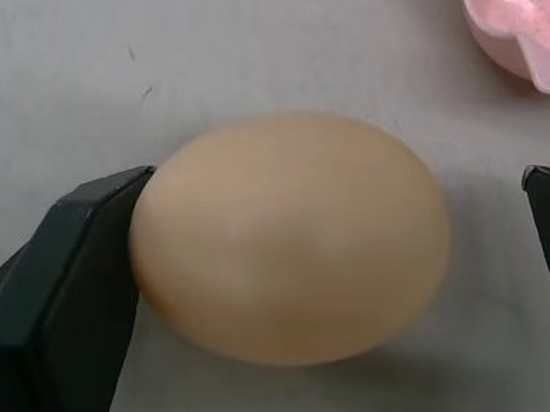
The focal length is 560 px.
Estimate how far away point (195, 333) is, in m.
0.079
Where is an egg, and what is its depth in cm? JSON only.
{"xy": [290, 233], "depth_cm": 7.4}
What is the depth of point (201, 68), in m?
0.118
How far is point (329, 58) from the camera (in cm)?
12.1
